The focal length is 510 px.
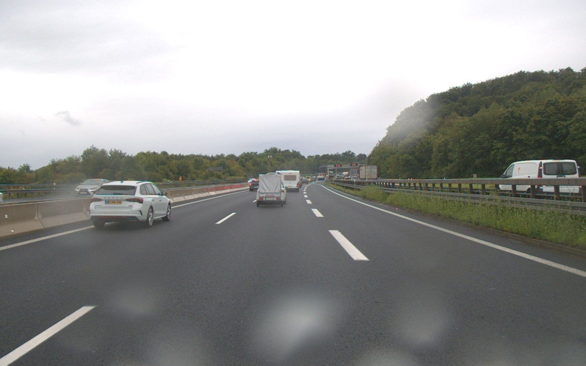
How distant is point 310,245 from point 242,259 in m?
2.67

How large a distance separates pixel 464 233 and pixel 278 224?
6.08 m

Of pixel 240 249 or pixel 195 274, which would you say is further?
pixel 240 249

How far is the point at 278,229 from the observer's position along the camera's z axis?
15.8m

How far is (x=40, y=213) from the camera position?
15499mm

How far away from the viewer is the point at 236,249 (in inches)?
445

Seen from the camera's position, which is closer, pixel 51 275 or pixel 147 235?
pixel 51 275

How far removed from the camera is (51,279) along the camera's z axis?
795 centimetres

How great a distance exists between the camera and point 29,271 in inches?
340

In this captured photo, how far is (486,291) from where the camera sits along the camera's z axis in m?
7.24

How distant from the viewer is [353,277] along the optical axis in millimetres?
8142

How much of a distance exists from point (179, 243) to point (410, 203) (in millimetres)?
17279

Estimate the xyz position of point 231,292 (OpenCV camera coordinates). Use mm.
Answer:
(-841, 1429, 7055)

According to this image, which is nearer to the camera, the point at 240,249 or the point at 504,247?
the point at 240,249

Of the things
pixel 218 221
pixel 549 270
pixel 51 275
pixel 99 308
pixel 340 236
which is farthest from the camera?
pixel 218 221

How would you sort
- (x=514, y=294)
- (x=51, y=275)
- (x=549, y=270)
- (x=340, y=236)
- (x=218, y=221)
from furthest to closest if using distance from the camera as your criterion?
(x=218, y=221) > (x=340, y=236) > (x=549, y=270) > (x=51, y=275) > (x=514, y=294)

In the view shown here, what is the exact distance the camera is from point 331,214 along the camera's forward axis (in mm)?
22949

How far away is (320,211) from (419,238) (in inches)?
460

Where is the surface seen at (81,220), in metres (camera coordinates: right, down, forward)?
(-7.44, 1.24, 18.08)

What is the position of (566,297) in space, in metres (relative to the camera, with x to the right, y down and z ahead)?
(3.63, 1.46, 6.81)

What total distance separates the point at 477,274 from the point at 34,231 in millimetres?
12123

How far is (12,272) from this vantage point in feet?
28.9

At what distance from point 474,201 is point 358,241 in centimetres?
839
